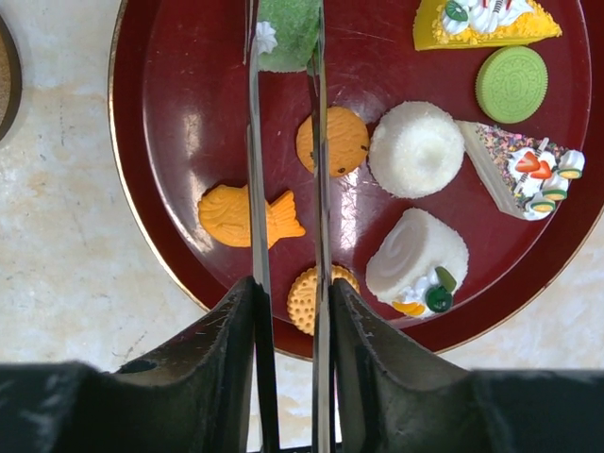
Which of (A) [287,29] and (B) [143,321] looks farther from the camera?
(B) [143,321]

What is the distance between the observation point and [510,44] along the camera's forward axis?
0.781 ft

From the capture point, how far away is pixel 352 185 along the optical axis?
256 mm

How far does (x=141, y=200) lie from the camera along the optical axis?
0.731 ft

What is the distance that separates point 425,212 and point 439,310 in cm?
6.1

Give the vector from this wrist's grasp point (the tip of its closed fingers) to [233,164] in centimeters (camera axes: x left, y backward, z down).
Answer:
(3.8, -9.2, -5.8)

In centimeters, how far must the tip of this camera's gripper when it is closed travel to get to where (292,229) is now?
10.0

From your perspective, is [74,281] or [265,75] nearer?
[265,75]

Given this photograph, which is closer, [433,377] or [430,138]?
[433,377]

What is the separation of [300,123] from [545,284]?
19.2 centimetres

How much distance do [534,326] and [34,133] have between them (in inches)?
14.26

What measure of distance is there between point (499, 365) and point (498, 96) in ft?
0.670

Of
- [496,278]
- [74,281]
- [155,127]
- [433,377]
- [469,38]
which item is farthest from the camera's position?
[496,278]

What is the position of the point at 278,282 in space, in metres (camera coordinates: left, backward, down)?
(0.015, -0.264, 0.036)

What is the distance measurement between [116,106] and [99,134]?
0.034 m

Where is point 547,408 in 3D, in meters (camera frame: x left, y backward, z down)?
(-0.019, -0.032, 0.014)

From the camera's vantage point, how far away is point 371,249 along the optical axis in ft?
0.881

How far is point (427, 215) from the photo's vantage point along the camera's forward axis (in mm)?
244

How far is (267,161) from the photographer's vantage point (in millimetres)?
243

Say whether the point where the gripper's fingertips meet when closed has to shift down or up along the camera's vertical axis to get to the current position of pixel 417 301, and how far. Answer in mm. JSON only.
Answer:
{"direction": "down", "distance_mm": 20}

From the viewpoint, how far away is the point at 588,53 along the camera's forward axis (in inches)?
9.90

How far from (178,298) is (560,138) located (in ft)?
0.892

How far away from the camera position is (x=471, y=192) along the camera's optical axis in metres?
0.268

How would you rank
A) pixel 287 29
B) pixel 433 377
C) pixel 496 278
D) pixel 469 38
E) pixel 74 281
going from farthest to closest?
pixel 496 278, pixel 74 281, pixel 469 38, pixel 287 29, pixel 433 377

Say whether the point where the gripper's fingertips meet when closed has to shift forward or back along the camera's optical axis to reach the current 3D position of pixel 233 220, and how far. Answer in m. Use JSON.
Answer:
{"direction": "forward", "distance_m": 0.085}

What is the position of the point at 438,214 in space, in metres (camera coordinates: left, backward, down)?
(-0.090, -0.269, -0.008)

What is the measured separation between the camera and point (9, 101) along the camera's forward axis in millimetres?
212
